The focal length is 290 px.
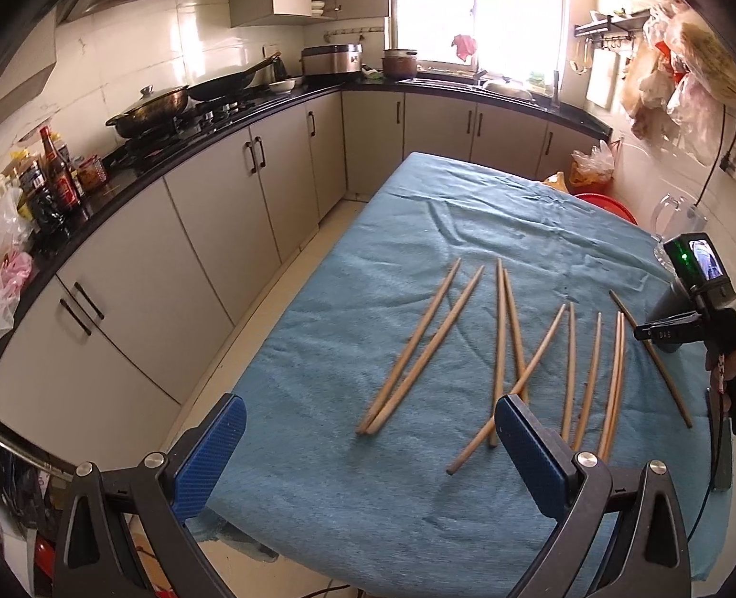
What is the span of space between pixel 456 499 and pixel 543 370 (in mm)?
153

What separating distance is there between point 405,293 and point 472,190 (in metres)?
0.30

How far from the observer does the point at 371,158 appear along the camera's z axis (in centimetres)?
158.7

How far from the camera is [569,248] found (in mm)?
379

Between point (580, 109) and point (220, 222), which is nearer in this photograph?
point (220, 222)

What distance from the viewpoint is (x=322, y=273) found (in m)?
0.33

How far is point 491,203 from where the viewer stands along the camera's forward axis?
1.490 feet

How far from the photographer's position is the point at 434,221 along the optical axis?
410mm

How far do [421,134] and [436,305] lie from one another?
4.626 feet

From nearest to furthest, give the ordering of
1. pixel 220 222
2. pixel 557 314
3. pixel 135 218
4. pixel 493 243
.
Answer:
pixel 557 314
pixel 493 243
pixel 135 218
pixel 220 222

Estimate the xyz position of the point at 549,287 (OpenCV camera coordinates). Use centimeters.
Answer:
(23.1, -1.6, 32.3)

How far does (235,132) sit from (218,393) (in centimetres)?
94.8

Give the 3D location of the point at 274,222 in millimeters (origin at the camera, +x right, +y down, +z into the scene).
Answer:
(-404, -333, 1197)

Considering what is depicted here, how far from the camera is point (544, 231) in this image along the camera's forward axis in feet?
1.33

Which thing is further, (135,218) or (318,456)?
(135,218)

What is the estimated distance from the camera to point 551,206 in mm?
468

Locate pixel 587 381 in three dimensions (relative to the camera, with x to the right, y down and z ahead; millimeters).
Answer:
(228, 84, 234)

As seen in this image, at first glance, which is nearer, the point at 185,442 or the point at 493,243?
the point at 185,442

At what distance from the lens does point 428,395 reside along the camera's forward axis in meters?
0.24

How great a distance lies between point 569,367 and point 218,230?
1012mm

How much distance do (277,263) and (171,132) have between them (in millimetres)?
772

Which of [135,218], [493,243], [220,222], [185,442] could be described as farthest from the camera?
[220,222]

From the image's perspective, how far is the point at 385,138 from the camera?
4.795 feet
